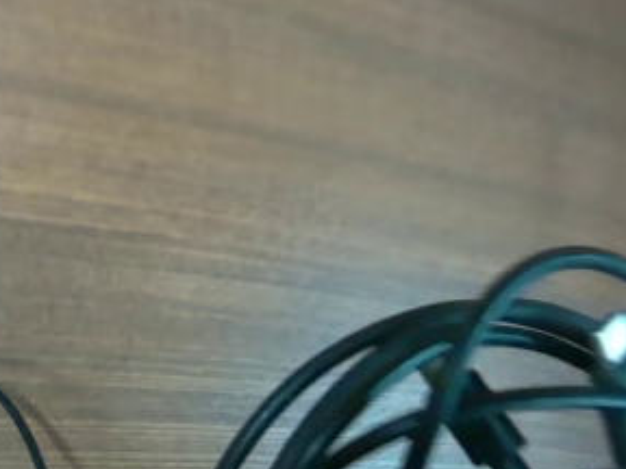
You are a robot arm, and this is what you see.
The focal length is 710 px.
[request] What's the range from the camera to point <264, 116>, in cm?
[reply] approx. 33.4 centimetres
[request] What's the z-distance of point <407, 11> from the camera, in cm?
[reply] approx. 38.9 centimetres
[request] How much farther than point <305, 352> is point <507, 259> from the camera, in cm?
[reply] approx. 7.4 centimetres
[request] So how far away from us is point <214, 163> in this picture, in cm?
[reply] approx. 31.7 centimetres
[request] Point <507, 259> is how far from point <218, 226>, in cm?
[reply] approx. 17.0 centimetres
